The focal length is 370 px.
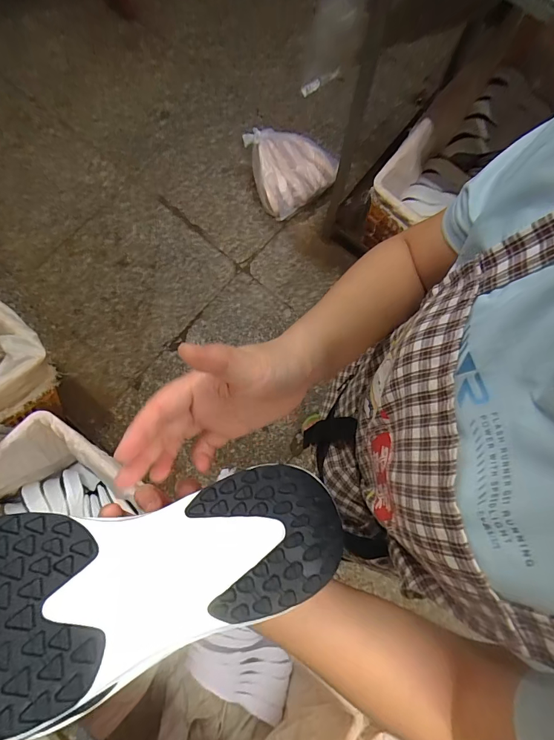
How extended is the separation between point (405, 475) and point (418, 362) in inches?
3.09

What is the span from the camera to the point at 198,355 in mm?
208

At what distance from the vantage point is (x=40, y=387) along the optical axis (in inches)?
36.69

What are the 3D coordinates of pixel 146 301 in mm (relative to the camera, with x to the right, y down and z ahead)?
(-496, -259, 1425)

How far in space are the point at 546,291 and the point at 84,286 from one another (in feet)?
4.982

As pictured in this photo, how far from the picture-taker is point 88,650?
20.2 cm

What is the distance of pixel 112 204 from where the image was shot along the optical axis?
1.449 metres

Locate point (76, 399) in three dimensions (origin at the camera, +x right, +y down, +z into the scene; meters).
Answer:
(-0.690, 0.101, 1.289)

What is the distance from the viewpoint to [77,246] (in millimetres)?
1484

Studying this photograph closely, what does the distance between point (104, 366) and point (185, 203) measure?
2.357ft

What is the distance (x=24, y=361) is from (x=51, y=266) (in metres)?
0.759

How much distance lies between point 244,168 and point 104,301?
0.792 m

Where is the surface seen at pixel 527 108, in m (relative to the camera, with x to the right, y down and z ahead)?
(0.846, -0.883, 1.267)

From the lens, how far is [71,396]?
128.1cm

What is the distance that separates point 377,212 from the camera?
1.071m

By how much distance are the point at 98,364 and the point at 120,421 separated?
26.8 centimetres

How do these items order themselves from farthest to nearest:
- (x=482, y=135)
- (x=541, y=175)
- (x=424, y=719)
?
(x=482, y=135) > (x=424, y=719) > (x=541, y=175)

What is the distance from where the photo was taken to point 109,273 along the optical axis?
1474 millimetres

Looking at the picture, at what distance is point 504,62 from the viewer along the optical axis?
1076 mm

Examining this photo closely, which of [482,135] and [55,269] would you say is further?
[55,269]

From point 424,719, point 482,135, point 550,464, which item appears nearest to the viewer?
point 550,464

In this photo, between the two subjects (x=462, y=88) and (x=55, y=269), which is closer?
(x=462, y=88)
